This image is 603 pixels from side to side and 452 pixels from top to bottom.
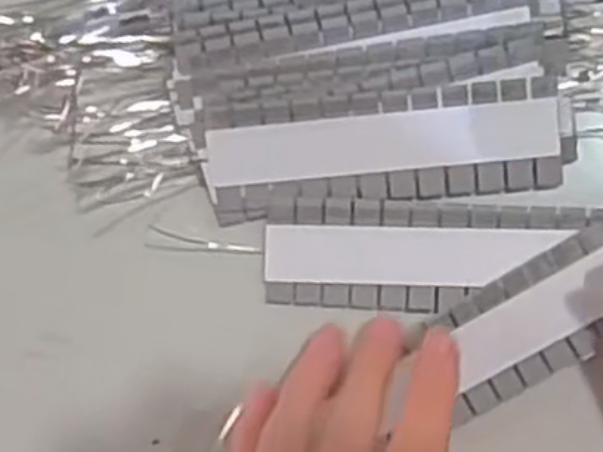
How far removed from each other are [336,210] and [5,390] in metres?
0.145

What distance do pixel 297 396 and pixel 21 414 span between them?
0.119 metres

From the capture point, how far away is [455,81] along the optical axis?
1.112 feet

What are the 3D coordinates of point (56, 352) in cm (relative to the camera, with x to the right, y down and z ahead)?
(-9.2, 4.8, 37.5)

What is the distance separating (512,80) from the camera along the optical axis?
337mm

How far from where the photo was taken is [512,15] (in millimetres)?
335

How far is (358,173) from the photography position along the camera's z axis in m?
0.349

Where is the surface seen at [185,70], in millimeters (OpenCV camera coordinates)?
(-41, -55, 349)

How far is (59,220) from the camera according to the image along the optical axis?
37.4 cm

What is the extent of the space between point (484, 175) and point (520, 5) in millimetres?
61

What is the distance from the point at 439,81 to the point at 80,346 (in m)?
0.168

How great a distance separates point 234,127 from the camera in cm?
34.8

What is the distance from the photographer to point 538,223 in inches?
13.33

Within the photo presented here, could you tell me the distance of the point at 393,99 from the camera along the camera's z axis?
0.342m

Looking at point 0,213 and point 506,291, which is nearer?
point 506,291

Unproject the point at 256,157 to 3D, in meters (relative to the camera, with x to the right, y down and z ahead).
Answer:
(-0.016, -0.025, 0.350)

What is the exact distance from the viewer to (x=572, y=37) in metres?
0.335

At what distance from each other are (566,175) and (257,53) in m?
0.119

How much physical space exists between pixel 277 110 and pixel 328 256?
56 millimetres

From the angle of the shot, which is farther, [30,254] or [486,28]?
[30,254]
